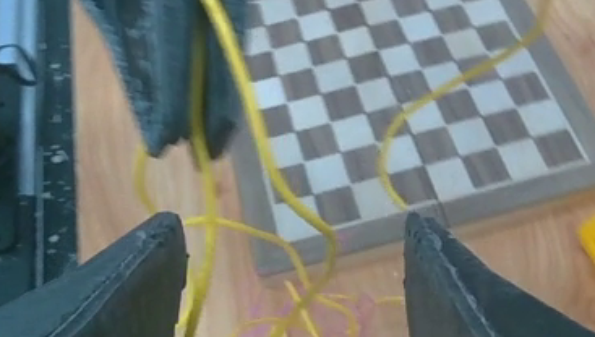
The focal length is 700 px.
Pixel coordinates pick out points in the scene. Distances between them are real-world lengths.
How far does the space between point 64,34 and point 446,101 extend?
15.35 inches

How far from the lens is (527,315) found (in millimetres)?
89

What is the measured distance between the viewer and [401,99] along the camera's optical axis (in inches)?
22.59

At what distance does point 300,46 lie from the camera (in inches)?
24.27

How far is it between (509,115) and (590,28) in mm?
147

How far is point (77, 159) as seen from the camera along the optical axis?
61.1 centimetres

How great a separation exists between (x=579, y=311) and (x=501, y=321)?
17.65 inches

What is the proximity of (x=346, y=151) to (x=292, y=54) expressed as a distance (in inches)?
4.51

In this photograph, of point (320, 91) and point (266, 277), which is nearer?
point (266, 277)

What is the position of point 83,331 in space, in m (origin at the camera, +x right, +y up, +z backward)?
(-0.026, -0.020, -0.086)

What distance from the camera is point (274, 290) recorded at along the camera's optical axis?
0.53 metres

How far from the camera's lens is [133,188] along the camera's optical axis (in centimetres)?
58.6

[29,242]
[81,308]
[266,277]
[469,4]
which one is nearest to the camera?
[81,308]

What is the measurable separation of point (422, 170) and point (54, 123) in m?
0.34

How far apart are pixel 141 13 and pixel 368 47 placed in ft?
1.63

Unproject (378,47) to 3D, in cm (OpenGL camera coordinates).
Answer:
(7.1, 10.6, -60.6)

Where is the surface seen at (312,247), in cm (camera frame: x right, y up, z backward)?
(1.1, -5.7, -51.4)

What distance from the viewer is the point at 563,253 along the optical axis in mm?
514

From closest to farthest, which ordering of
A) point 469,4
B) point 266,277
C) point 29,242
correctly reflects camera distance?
point 266,277 < point 29,242 < point 469,4

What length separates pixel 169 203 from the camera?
0.58 metres

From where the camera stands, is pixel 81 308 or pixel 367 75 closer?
pixel 81 308

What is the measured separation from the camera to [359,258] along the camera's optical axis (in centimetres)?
51.8

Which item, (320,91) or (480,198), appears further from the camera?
(320,91)
